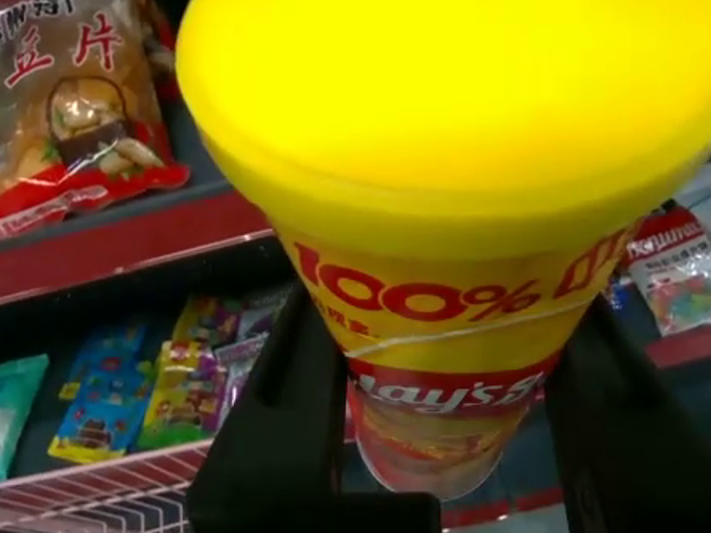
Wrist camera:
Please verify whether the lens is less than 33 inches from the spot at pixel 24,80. yes
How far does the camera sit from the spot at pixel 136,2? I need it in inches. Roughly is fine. 19 inches
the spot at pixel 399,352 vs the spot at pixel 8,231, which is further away the spot at pixel 8,231
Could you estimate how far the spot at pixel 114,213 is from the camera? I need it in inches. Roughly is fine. 16 inches
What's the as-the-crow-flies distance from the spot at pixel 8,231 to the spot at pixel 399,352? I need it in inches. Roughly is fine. 18 inches
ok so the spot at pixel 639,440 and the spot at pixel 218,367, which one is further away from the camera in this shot the spot at pixel 218,367
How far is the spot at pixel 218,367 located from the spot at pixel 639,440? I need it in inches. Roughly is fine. 30 inches
